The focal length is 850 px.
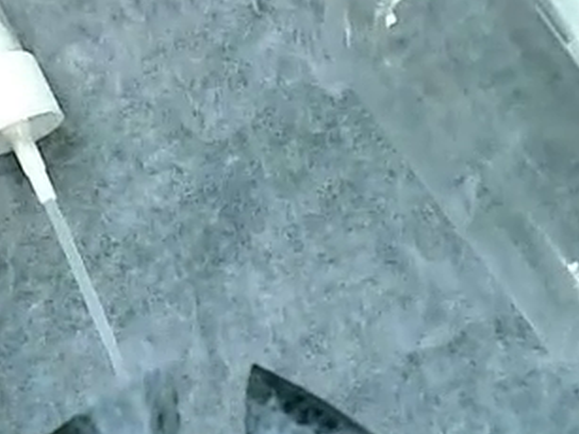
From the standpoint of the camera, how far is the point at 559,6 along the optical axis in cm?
19.1

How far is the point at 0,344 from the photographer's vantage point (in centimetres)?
21.2

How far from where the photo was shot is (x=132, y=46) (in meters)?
0.207

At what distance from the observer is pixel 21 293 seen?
211 mm

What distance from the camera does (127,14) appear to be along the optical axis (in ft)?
0.679

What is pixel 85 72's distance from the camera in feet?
0.683

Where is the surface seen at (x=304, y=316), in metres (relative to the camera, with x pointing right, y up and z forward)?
(0.004, -0.024, 0.207)

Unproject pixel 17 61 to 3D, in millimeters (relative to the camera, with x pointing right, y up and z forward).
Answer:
(-62, 36, 193)

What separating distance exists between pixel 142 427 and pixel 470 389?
0.111 m

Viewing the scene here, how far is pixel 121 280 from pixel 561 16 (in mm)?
118

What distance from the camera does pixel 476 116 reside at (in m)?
0.202

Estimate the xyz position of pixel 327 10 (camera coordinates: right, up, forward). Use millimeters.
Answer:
(8, 48, 204)

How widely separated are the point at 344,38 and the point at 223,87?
0.099 feet

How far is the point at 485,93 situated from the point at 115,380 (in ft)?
0.368

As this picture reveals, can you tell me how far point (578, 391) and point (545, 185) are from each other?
4.8cm

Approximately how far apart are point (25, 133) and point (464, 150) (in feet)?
0.334

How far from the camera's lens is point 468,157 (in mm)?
203

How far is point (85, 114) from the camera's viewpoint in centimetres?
20.8
